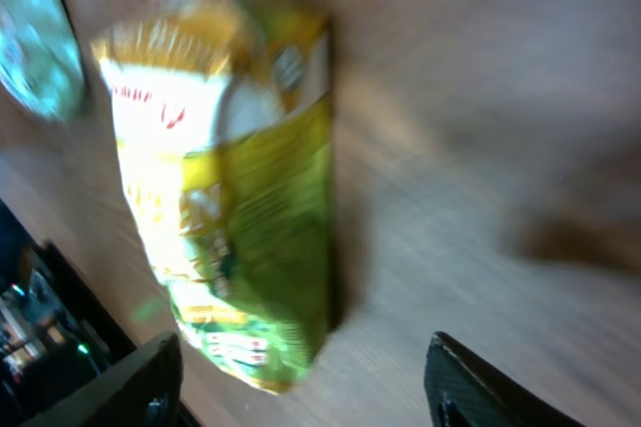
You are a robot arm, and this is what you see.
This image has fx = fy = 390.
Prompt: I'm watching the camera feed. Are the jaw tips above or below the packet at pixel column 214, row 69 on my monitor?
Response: below

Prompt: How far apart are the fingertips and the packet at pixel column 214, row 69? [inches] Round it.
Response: 3 in

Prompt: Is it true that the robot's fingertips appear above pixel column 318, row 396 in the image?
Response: yes

